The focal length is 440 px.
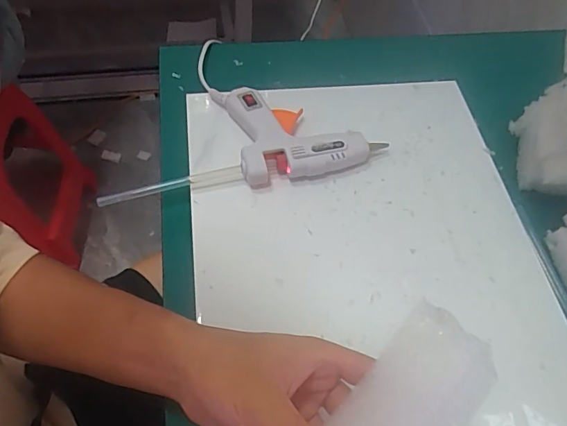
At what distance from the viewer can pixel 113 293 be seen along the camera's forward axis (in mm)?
333

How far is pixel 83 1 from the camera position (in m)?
1.596

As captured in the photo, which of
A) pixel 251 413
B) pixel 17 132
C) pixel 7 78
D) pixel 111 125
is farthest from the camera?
pixel 111 125

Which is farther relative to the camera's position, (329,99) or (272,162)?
(329,99)

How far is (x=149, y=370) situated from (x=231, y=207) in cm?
16.4

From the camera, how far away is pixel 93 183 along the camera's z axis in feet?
4.099

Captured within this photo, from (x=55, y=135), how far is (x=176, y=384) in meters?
1.030

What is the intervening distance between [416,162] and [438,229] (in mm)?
77

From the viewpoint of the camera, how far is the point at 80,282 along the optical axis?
1.134 ft

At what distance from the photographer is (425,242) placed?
394 millimetres

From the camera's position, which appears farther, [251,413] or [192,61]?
[192,61]

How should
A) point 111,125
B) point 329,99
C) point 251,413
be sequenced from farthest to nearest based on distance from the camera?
point 111,125, point 329,99, point 251,413

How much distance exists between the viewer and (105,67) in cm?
153.2

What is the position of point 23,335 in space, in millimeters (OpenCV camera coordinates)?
(-194, 91, 331)

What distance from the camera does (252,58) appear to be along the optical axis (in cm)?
51.5

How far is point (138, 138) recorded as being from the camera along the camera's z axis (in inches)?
57.80

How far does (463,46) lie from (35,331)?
1.876 ft

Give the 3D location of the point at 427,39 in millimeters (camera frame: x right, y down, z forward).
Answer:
(185, -222, 569)

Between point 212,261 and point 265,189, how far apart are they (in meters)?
0.086

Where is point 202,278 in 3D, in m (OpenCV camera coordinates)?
(-0.066, 0.053, 0.359)

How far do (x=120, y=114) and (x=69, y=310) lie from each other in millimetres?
1266

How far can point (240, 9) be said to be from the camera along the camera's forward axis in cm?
122.2

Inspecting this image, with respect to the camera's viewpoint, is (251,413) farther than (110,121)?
No
